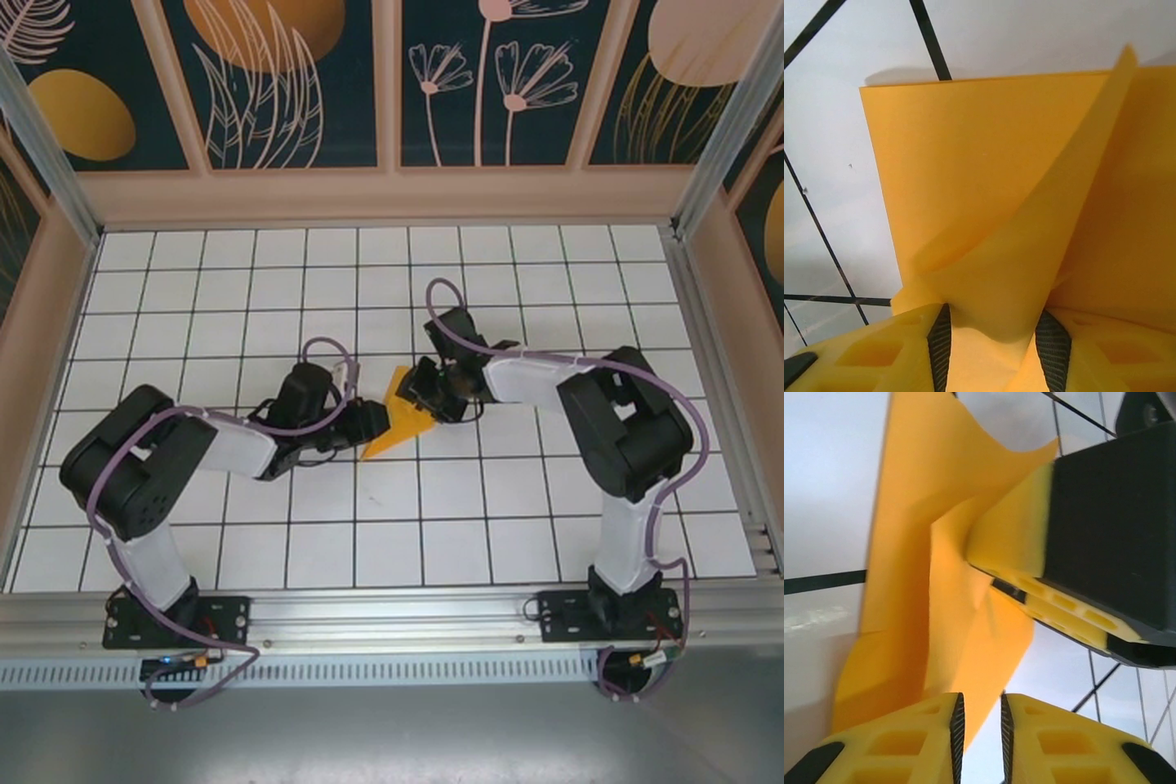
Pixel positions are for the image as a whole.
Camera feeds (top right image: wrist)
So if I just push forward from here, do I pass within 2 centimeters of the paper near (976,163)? No
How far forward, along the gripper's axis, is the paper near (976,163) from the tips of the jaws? That'd be 1 centimeter.
